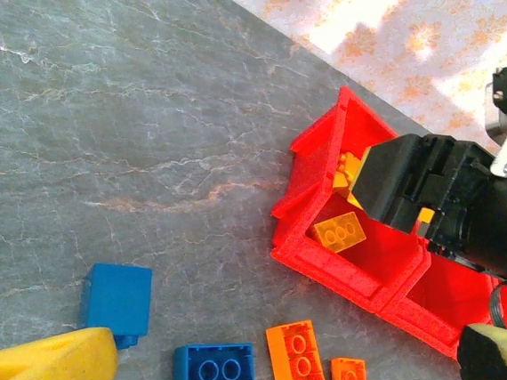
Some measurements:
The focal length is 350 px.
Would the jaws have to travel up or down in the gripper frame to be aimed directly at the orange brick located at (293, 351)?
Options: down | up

down

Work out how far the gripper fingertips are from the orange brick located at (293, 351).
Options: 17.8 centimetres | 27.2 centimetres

17.8 centimetres

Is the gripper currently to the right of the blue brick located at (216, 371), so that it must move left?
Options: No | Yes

Yes

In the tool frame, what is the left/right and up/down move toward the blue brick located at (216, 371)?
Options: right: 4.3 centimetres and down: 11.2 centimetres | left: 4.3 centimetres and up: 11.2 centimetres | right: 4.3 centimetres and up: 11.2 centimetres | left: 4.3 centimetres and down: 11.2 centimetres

left: 4.3 centimetres and down: 11.2 centimetres

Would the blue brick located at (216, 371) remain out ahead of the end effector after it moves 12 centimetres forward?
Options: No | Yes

No

